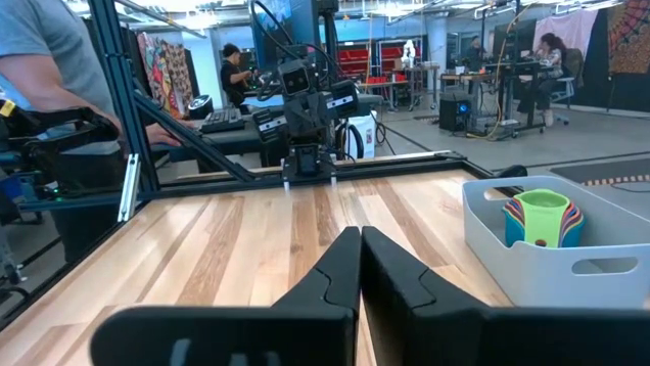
[request] Determine whether the spot at 570,174 is located at a distance greater than 2000 millimetres from the camera. Return a boolean.
[reply] true
[request] Say how far the spot at 404,62 is from the spot at 616,273. (in mm) Roughly is fine.
[reply] 5107 millimetres
[request] How far are the spot at 570,174 and the spot at 225,286 from each other? (in mm) Roughly is fine.
[reply] 3614 millimetres
[request] Check whether the distance from the camera to the spot at 404,62 is below 2000 millimetres. Return a boolean.
[reply] false
